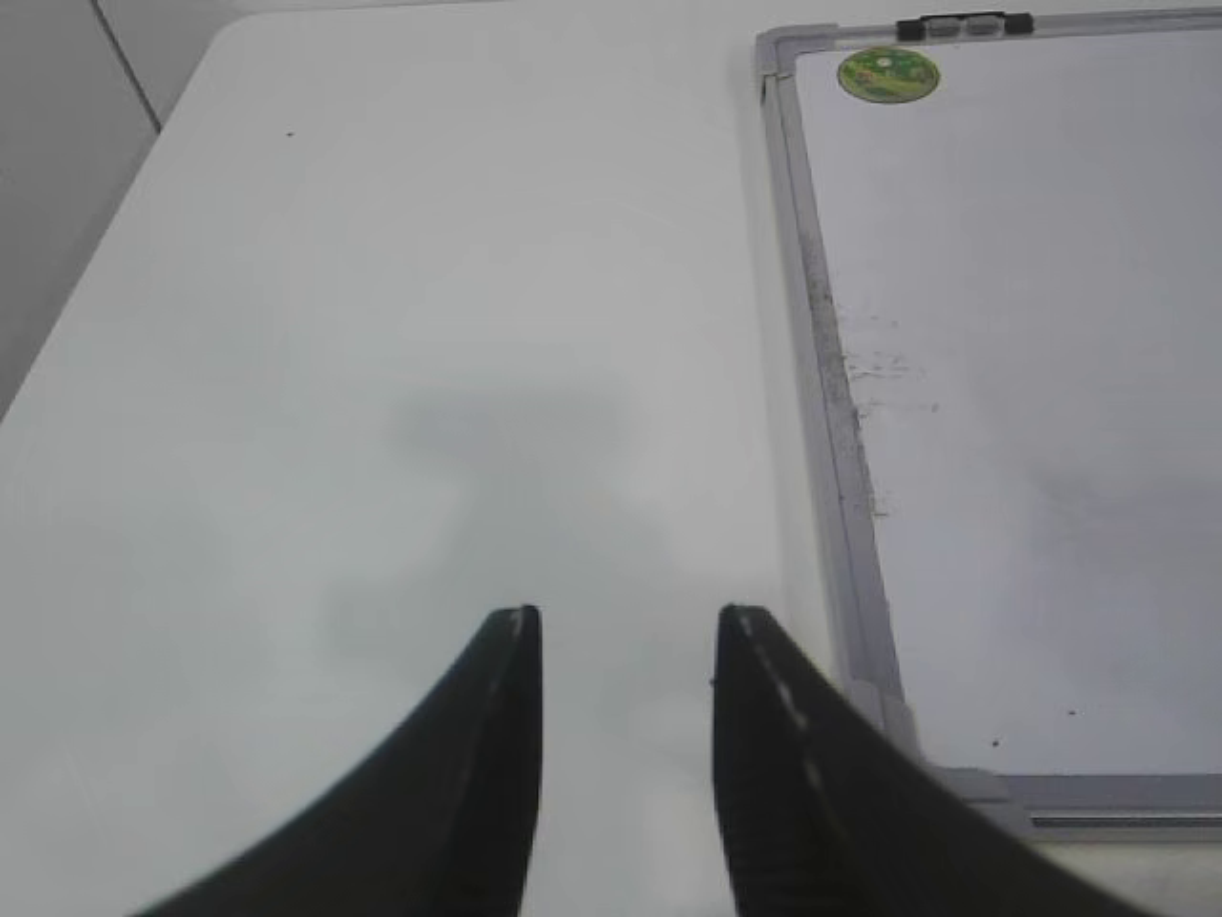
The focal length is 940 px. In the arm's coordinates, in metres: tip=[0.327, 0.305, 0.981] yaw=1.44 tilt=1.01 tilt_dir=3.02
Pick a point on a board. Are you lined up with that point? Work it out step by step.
Board: at (1032, 383)
Spot straight below the gripper: below the picture
Offset right in the picture ≈ 0.166 m
Offset up in the picture ≈ 0.208 m
Picture right, in the arm's axes = (cos(yaw), sin(yaw)) = (cos(1.44), sin(1.44)) = (0.130, 0.991)
Picture up, in the arm's axes = (-sin(yaw), cos(yaw)) = (-0.991, 0.130)
Move = offset right × picture right + offset up × picture up = 0.166 × (0.130, 0.991) + 0.208 × (-0.991, 0.130) = (-0.185, 0.192) m
New position = tip + move = (0.327, 0.305) + (-0.185, 0.192) = (0.142, 0.497) m
Length of the move = √((-0.185)² + 0.192²) = 0.267 m
Lined up (within 0.02 m)? 0.267 ≥ 0.02, so no
